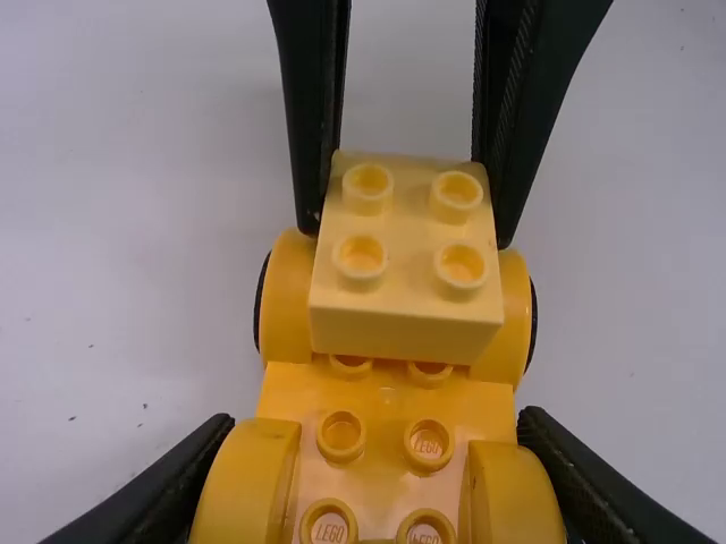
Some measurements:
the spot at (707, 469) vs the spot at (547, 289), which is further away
the spot at (547, 289)

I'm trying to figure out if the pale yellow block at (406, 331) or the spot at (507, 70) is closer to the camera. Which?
the pale yellow block at (406, 331)

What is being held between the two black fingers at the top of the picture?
A pale yellow toy brick

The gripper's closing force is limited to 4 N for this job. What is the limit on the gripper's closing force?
The gripper's closing force is limited to 4 N.

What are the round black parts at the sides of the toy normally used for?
Letting the toy roll along

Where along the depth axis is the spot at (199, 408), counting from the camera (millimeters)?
107 mm

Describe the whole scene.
Two black gripper fingers reach down from the top and hold a pale yellow toy brick with four studs. Below it is a darker yellow toy vehicle base with rounded fenders and black wheels. Everything is over a plain, light-coloured surface with a few dark specks.

